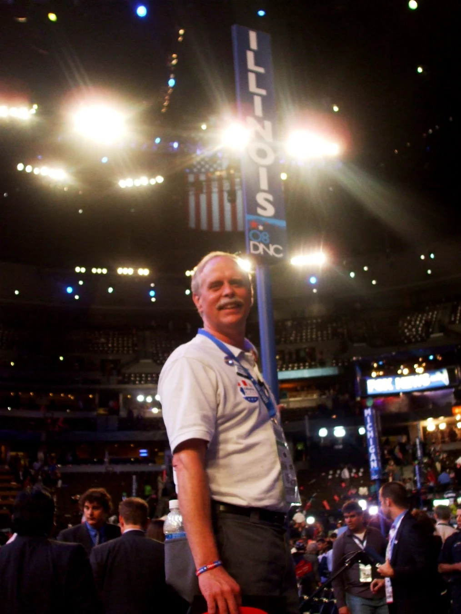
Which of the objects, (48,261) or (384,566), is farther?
(48,261)

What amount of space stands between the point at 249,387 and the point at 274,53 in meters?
13.9

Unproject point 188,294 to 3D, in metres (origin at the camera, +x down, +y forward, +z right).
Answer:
(-0.88, 37.22, -2.86)

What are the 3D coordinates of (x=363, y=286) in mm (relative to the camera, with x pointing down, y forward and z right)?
(-1384, 37438, 9094)

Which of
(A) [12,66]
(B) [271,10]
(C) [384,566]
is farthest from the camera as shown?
(A) [12,66]

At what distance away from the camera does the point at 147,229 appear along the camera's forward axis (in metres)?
32.5

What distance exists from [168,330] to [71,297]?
6787 mm

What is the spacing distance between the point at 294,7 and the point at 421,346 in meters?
25.6

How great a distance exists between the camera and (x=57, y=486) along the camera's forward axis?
25.5 m

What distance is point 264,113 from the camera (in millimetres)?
4582

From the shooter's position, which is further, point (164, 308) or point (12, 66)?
point (164, 308)

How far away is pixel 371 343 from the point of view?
3547 cm

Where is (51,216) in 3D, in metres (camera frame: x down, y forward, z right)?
(-4.90, 29.73, -9.74)

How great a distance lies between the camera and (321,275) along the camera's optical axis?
37781 mm

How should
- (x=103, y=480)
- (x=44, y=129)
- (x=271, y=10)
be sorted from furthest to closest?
(x=103, y=480) > (x=44, y=129) > (x=271, y=10)

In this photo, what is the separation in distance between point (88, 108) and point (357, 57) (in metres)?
8.34

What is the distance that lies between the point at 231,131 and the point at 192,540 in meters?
6.34

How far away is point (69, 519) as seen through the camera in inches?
859

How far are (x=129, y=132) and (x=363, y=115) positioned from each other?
8100mm

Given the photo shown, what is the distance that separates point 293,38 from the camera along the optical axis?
14078mm

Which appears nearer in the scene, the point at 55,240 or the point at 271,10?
the point at 271,10

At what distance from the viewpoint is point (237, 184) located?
21000 mm

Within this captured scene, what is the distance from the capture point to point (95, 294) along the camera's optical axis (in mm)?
36438
